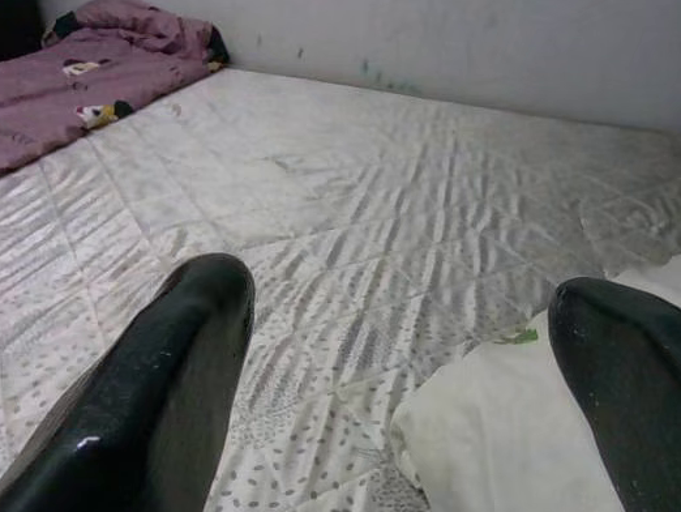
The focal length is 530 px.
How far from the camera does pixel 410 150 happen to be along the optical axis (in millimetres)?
1102

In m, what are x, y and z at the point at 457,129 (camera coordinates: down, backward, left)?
(-0.295, -1.226, -0.273)

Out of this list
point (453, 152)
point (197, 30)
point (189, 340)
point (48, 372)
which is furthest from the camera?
point (197, 30)

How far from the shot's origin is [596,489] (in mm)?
323

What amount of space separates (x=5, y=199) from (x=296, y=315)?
53.3 centimetres

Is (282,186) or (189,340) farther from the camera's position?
(282,186)

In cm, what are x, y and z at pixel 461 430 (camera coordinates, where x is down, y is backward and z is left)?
(13.3, -39.8, -9.2)

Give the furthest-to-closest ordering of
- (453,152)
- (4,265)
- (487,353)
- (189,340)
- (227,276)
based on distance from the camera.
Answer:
1. (453,152)
2. (4,265)
3. (487,353)
4. (227,276)
5. (189,340)

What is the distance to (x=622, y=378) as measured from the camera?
0.077 metres

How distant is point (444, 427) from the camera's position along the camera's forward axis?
16.11 inches

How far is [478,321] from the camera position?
66.1cm

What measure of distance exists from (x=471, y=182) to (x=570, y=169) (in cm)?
25.1

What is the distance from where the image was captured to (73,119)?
1.076 meters

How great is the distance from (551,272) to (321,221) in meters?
0.358

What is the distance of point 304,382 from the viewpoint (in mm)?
562

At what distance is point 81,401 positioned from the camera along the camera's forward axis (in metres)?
0.062

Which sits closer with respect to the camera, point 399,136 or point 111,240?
point 111,240

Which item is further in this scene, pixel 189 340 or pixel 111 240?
pixel 111 240

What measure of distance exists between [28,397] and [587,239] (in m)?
0.796

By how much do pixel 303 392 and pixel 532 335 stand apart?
23.9 cm

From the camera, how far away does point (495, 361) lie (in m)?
0.437

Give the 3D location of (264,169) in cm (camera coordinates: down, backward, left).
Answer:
(-16.0, -98.7, 14.0)

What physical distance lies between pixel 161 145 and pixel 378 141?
1.440 feet
